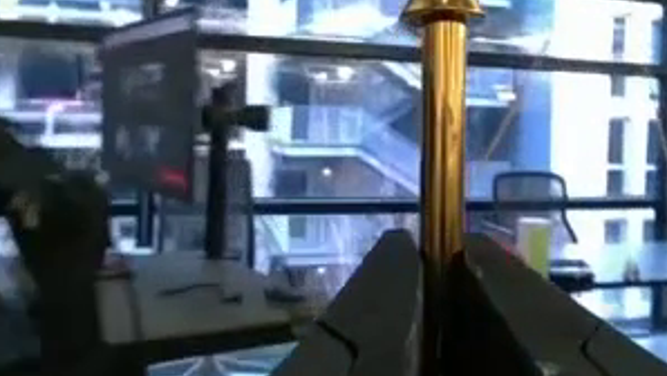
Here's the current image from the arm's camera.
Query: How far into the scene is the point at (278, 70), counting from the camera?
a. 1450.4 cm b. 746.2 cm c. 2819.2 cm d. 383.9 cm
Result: d
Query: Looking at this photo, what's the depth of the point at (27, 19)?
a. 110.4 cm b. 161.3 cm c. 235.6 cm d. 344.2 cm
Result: d
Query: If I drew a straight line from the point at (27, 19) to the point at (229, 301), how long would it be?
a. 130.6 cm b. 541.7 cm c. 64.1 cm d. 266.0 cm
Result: d
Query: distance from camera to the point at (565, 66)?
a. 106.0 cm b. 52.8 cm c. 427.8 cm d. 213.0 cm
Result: c
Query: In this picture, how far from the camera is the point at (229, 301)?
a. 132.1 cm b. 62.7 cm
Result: a
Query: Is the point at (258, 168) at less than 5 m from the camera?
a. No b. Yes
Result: b
